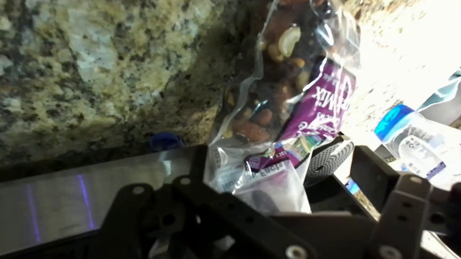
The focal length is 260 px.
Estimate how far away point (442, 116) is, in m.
0.840
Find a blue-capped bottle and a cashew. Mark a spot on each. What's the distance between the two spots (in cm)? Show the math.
Blue-capped bottle: pixel (418, 146), depth ≈ 41.8 cm
Cashew: pixel (290, 37), depth ≈ 14.9 cm
Gap across the image ≈ 27.3 cm
Depth gap = 41.8 - 14.9 = 26.9 cm
Distance = sqrt(gap across the image^2 + depth gap^2) = sqrt(27.3^2 + 26.9^2) = 38.3 cm
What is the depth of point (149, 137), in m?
0.221
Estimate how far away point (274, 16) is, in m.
0.150
